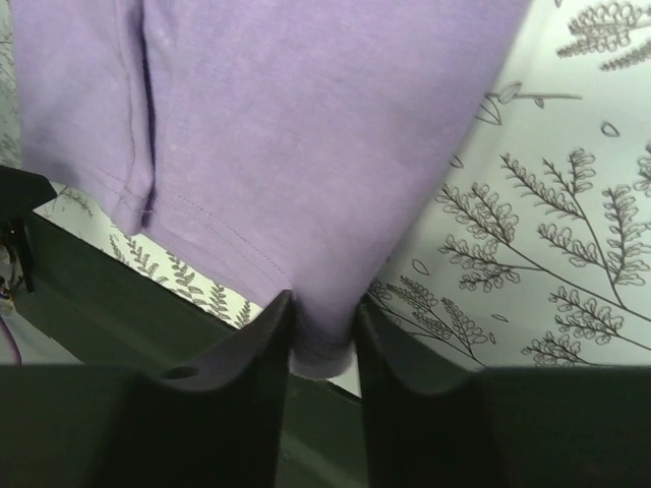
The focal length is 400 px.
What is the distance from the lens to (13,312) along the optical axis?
392 mm

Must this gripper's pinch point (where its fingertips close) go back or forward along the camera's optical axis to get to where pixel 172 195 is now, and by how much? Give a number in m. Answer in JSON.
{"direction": "forward", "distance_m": 0.025}

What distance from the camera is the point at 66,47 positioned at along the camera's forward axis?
189 mm

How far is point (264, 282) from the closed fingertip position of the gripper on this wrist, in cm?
2.9

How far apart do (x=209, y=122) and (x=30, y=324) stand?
0.350 metres

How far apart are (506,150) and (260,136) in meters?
0.081

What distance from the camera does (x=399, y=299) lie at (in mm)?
143

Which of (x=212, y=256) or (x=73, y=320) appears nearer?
(x=212, y=256)

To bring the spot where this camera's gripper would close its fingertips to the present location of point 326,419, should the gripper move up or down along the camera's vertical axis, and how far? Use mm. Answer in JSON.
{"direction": "down", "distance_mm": 61}

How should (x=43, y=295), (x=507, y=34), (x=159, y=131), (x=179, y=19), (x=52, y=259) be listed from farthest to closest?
1. (x=43, y=295)
2. (x=52, y=259)
3. (x=159, y=131)
4. (x=179, y=19)
5. (x=507, y=34)

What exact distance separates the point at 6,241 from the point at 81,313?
0.096 m

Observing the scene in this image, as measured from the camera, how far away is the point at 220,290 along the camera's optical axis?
0.197 meters

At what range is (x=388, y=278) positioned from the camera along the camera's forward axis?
143 millimetres

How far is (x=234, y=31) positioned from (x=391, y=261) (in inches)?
3.74

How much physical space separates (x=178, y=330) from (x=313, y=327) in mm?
118

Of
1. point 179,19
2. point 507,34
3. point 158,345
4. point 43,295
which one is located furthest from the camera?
point 43,295

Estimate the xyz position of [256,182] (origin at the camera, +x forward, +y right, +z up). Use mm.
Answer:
(151, -26, 25)

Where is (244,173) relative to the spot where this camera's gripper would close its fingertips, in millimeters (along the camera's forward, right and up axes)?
(3, -30, 48)

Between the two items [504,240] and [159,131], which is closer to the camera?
[504,240]

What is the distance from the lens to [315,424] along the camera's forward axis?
7.52 inches

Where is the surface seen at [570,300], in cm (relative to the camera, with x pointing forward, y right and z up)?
(11.3, 6.9, -1.5)

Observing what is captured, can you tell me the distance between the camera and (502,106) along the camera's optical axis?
0.106 meters

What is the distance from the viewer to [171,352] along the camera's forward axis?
244mm

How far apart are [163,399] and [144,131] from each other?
0.531 ft

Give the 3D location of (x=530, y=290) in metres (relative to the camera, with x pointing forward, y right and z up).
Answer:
(0.117, 0.061, -0.012)

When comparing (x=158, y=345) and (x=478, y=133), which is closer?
(x=478, y=133)

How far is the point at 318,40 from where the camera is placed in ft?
0.395
